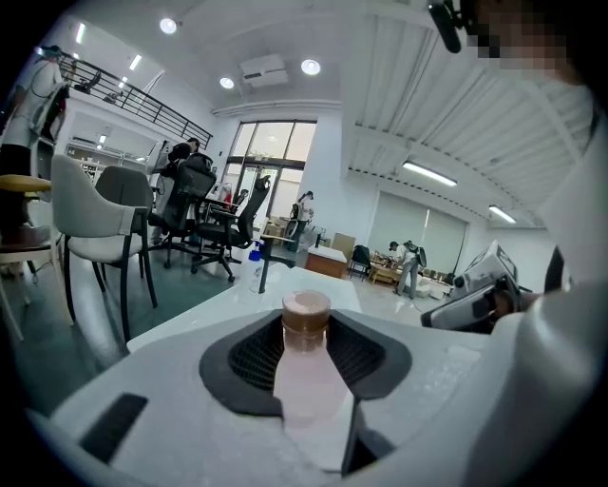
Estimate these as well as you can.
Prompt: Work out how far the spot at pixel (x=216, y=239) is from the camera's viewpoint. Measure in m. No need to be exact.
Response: 1.2 meters

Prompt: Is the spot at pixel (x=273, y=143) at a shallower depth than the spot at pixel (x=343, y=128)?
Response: no

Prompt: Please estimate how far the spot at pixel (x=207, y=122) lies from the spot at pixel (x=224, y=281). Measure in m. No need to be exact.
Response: 6.9 meters

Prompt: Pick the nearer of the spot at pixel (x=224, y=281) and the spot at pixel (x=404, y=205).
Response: the spot at pixel (x=224, y=281)

